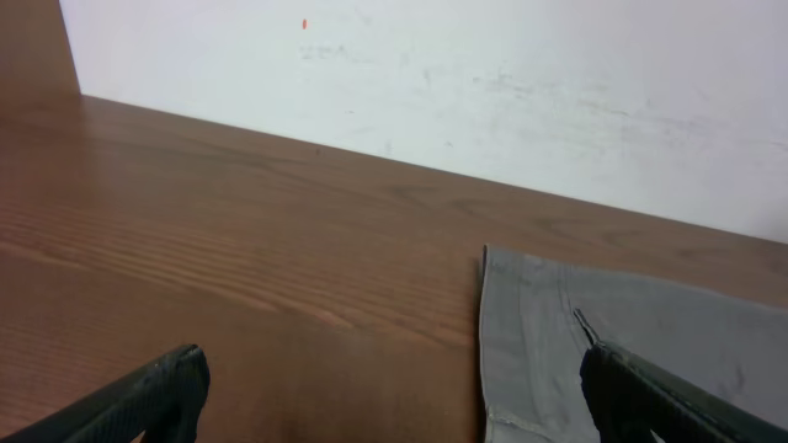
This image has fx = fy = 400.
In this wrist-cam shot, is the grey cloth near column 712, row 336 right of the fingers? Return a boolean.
true
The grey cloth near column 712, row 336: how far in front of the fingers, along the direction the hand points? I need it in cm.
I'd say 23.7 centimeters.
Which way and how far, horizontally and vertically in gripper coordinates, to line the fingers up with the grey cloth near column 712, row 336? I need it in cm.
Move 31.7 centimeters to the right and 20.5 centimeters down.
